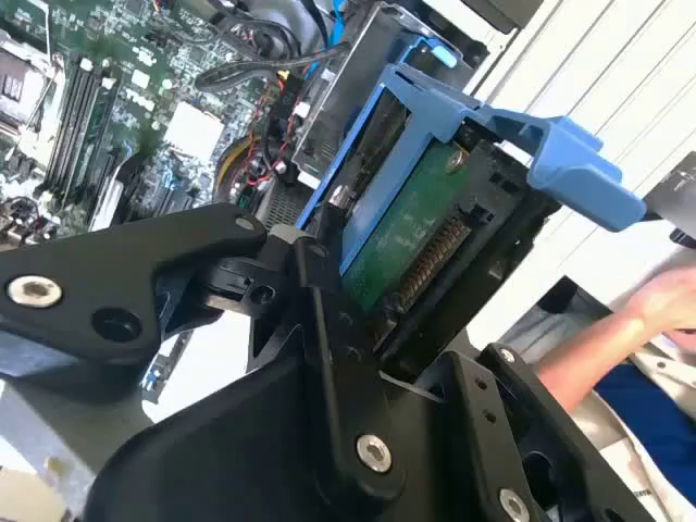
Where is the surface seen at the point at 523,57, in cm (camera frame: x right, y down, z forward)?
(16.5, -18.8, 39.7)

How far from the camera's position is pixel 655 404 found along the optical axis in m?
0.716

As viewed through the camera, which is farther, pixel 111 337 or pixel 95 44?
pixel 95 44

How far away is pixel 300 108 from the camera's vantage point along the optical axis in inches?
14.13

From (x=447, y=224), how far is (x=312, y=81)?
0.873ft

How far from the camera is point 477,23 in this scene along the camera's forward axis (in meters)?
0.238

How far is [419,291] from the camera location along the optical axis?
0.110 meters

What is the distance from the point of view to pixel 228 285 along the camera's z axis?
0.106 meters

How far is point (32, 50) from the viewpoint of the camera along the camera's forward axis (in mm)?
371

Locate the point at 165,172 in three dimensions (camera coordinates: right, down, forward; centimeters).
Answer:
(-18.4, -8.8, 43.6)

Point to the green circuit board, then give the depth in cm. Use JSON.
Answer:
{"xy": [413, 230], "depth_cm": 11.8}

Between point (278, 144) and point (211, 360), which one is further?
point (211, 360)

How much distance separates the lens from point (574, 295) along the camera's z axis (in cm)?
86.4

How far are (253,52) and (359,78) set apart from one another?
150 mm

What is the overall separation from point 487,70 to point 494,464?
9.59 inches

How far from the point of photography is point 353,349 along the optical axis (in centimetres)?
8.4

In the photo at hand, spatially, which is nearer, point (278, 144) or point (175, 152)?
point (278, 144)

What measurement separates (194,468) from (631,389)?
88.0 centimetres
